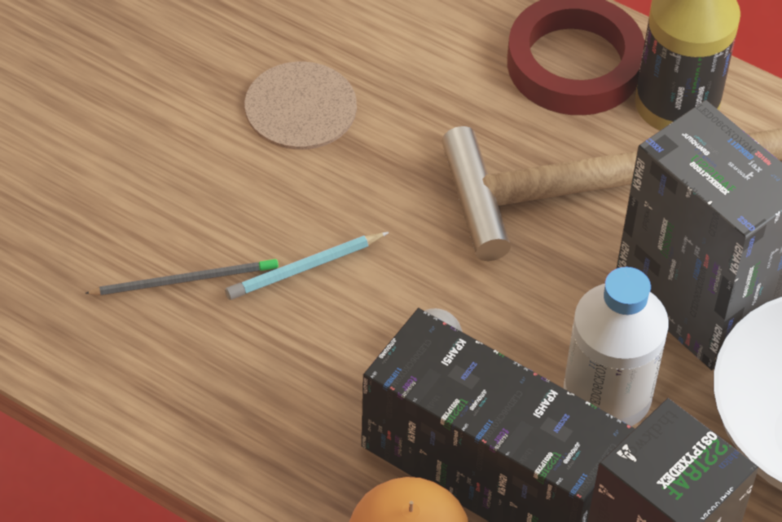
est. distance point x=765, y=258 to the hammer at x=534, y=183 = 22 cm
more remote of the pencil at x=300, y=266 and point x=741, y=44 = point x=741, y=44
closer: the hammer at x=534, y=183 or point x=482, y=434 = point x=482, y=434
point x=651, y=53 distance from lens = 164 cm
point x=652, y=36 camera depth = 163 cm
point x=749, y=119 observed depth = 170 cm
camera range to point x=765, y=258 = 148 cm
